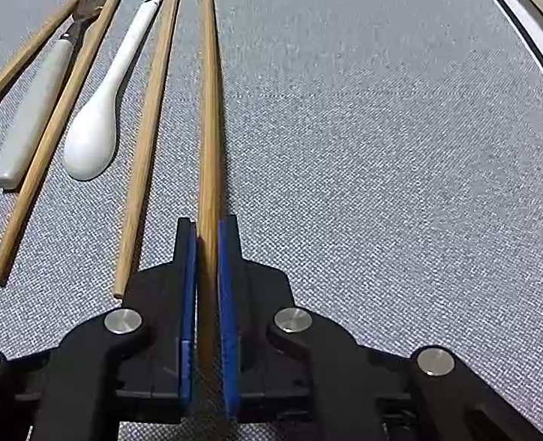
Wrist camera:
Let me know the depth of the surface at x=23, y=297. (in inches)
5.5 inches
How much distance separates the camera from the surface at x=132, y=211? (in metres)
0.157 metres
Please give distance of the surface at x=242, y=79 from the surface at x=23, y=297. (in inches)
5.2 inches
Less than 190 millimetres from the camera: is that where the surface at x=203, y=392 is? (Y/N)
Y
